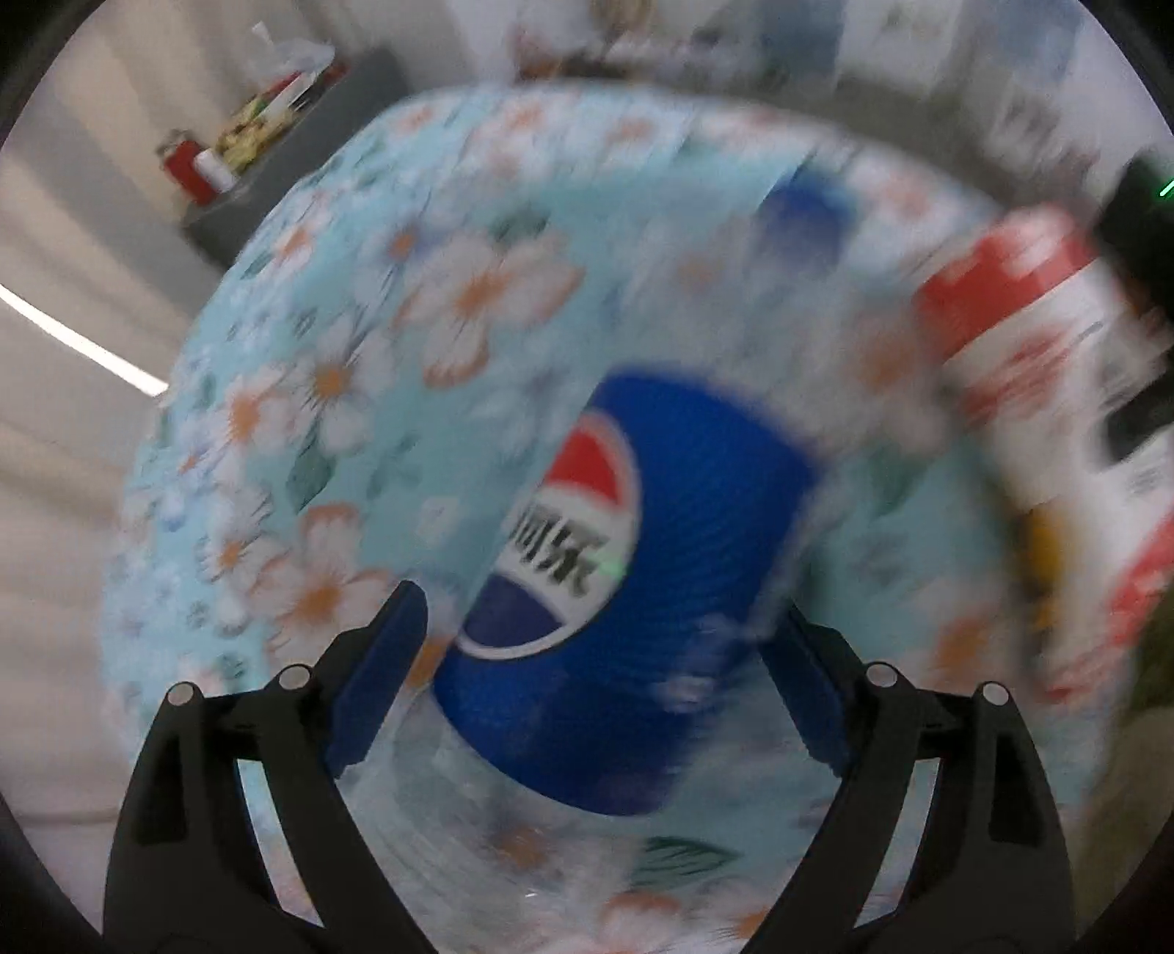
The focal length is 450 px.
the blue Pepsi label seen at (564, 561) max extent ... 0.041 meters.
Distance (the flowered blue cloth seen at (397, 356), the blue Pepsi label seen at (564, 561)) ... 0.123 meters.
